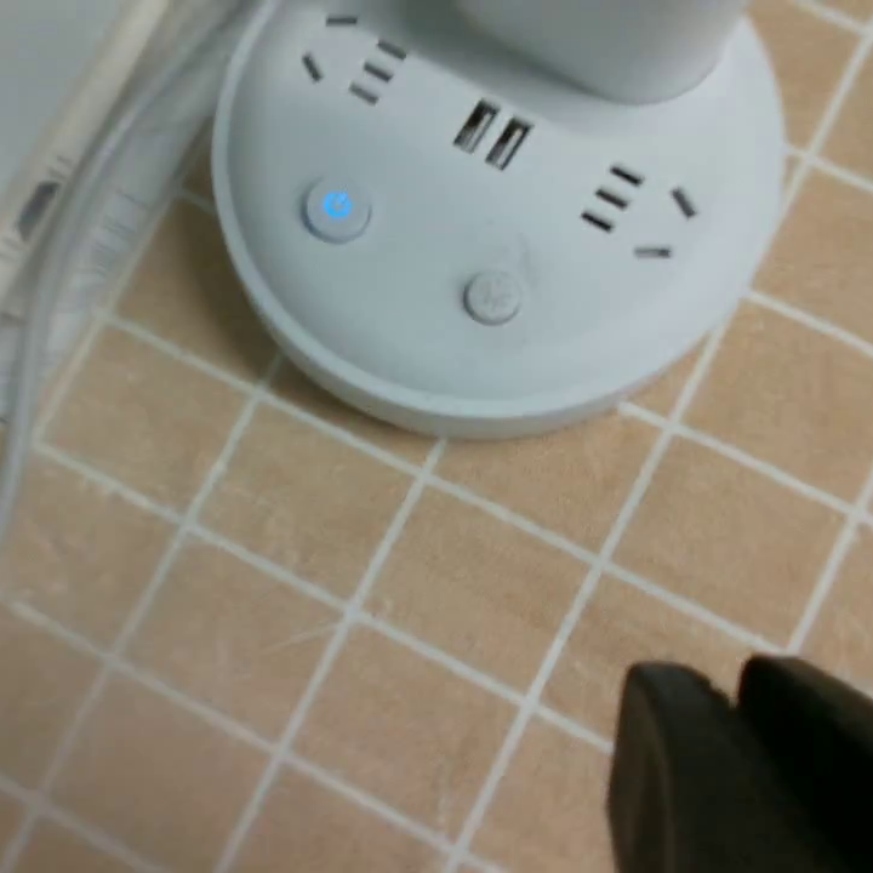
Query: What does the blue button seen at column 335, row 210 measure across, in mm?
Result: 16 mm
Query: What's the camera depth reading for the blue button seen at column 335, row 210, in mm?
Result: 258 mm
